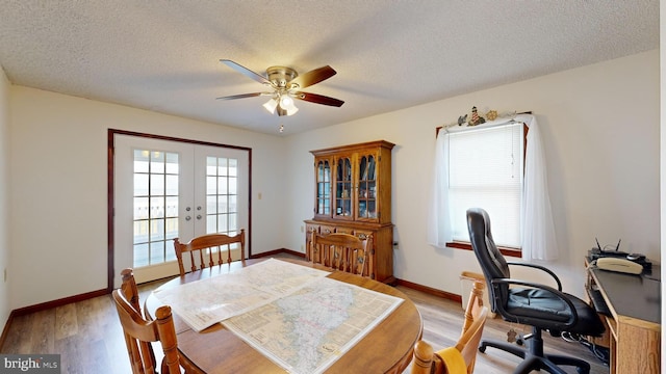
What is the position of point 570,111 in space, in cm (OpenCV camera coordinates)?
(206, -65, 227)

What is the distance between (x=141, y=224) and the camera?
10.9ft

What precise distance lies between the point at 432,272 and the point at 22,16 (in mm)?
3928

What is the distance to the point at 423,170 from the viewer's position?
317 centimetres

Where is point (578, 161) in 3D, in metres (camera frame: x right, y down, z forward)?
(2.10, -0.22, 2.24)

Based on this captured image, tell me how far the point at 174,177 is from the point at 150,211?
1.74 feet

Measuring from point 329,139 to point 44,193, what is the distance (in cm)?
339

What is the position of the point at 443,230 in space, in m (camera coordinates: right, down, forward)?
(1.23, 0.48, 2.91)

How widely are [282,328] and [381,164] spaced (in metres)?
2.52

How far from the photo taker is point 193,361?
845 mm

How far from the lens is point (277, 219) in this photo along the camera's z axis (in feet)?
16.0

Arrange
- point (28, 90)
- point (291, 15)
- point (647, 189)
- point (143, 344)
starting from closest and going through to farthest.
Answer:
point (143, 344), point (291, 15), point (647, 189), point (28, 90)

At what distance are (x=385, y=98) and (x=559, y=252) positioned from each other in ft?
7.25

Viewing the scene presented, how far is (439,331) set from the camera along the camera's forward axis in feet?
7.50

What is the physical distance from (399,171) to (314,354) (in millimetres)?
2789

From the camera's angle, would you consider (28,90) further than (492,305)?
Yes

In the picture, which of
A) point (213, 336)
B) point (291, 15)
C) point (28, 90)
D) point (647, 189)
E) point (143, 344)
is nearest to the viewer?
point (143, 344)

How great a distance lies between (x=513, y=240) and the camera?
2.55 metres

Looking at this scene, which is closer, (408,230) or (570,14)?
(570,14)

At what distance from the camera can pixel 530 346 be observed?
183 centimetres

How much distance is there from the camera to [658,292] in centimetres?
137

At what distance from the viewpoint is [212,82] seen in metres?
2.49

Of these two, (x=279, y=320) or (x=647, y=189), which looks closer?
(x=279, y=320)
